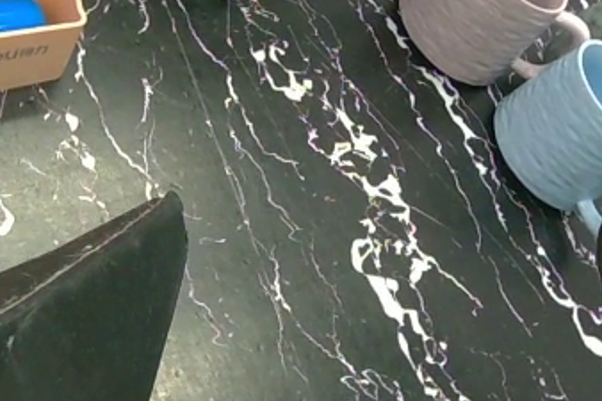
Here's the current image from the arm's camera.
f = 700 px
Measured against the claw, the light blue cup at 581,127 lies right.
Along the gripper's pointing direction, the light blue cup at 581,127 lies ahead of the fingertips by 21.5 centimeters.
